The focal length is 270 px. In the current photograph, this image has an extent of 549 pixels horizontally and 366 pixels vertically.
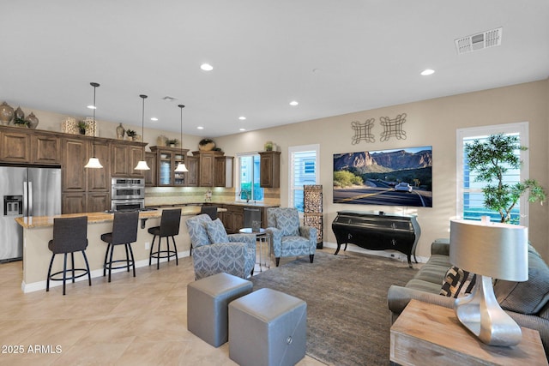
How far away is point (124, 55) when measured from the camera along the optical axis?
3.20 meters

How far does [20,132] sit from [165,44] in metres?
4.01

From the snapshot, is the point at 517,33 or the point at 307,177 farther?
the point at 307,177

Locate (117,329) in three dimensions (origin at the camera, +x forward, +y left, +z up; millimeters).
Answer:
(2646, 1545, -1440)

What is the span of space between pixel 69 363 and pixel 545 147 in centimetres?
609

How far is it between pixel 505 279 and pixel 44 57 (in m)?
4.80

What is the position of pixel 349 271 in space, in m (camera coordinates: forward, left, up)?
(4.38, -1.22, -1.43)

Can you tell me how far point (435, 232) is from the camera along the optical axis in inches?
187

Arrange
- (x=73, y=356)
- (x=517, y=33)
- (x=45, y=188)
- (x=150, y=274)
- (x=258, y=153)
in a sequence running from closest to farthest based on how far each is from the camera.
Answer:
(x=73, y=356), (x=517, y=33), (x=150, y=274), (x=45, y=188), (x=258, y=153)

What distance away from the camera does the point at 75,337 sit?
251 cm

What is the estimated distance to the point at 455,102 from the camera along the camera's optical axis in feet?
14.9

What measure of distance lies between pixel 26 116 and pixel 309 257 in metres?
6.17

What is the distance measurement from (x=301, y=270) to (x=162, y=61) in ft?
11.9

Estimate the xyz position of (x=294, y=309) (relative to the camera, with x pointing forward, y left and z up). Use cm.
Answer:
(213, -16, -100)

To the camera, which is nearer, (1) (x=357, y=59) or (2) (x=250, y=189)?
(1) (x=357, y=59)

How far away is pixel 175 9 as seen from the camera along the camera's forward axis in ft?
7.77

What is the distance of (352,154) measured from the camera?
224 inches

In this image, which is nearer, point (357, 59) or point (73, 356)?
point (73, 356)

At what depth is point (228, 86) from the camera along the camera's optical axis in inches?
166

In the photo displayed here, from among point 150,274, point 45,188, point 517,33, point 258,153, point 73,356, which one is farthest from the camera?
point 258,153

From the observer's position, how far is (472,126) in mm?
4410

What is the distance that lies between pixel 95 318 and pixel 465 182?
5506mm

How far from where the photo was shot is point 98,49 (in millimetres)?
3053
